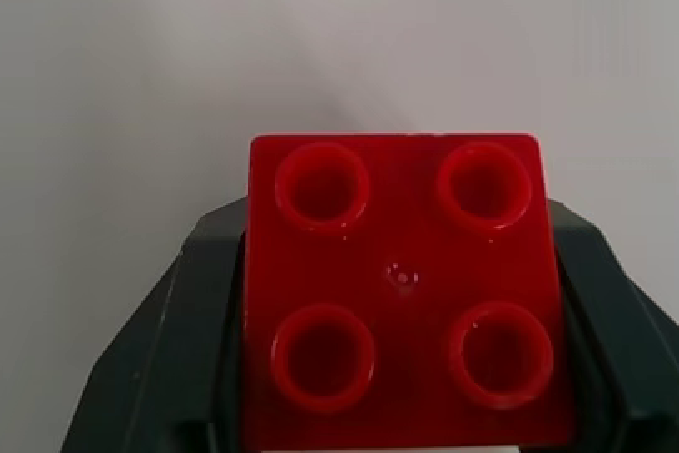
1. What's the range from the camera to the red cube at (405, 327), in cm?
Its depth is about 6.6 cm.
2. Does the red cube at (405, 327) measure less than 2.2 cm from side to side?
nope
